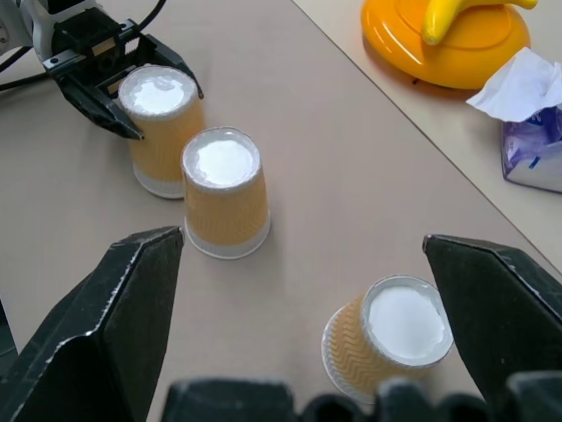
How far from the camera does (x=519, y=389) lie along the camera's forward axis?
52 mm

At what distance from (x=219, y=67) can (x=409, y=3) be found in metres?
0.224

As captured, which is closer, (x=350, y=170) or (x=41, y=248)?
(x=41, y=248)

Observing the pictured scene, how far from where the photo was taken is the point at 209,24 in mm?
466

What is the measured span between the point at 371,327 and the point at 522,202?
243 mm

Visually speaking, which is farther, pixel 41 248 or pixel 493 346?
pixel 41 248

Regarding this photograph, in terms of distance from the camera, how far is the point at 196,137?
0.886ft

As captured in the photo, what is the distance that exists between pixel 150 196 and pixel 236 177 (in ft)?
0.380

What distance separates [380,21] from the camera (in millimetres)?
435

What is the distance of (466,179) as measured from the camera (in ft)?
1.239

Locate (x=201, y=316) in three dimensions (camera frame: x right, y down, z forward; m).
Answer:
(-0.058, 0.077, 0.288)

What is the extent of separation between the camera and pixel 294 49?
0.457m

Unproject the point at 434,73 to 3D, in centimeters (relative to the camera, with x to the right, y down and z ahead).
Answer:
(15.6, -14.0, 40.4)

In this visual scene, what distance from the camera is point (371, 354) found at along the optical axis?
0.729ft

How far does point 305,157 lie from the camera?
0.375 metres

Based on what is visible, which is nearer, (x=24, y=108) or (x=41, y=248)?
(x=41, y=248)

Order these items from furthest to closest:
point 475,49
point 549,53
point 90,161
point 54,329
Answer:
point 549,53 > point 475,49 > point 90,161 > point 54,329

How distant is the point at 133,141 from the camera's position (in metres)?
0.298

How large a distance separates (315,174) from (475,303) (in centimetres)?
29.0

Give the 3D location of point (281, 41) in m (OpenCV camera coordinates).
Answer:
(0.000, -0.197, 0.463)

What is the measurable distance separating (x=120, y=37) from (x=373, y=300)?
27.0cm

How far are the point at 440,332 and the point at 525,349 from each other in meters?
0.162

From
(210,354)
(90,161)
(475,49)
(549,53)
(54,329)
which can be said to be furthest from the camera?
(549,53)
